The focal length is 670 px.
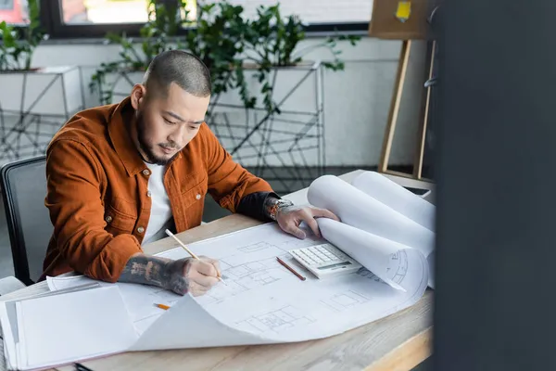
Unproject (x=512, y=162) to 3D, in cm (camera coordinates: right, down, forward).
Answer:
(7, -1, 20)

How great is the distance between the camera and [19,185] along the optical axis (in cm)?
161

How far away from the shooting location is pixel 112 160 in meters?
1.54

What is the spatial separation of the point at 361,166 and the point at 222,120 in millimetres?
961

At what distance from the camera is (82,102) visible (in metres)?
4.34

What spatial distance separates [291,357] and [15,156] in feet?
12.6

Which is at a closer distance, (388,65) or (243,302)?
(243,302)

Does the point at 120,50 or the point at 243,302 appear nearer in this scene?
the point at 243,302

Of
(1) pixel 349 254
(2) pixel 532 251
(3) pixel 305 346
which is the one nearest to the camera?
(2) pixel 532 251

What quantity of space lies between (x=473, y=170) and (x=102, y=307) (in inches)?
39.4

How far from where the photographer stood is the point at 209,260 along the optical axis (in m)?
1.23

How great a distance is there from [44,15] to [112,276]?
3.69m

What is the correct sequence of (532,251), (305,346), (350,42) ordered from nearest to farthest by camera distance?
(532,251), (305,346), (350,42)

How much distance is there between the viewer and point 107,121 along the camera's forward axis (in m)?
1.58

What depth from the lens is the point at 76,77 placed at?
423 centimetres

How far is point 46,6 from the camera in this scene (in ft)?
14.6

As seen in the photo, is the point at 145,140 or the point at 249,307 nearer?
the point at 249,307

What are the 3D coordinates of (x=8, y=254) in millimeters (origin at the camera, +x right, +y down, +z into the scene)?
(-1272, 326, 3176)

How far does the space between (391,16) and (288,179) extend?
1283mm

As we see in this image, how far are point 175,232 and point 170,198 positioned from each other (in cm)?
11

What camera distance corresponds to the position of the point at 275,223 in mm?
1566

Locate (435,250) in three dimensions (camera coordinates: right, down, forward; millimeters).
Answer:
(52, 21, 220)

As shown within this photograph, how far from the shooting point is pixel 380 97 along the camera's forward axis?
4273 mm
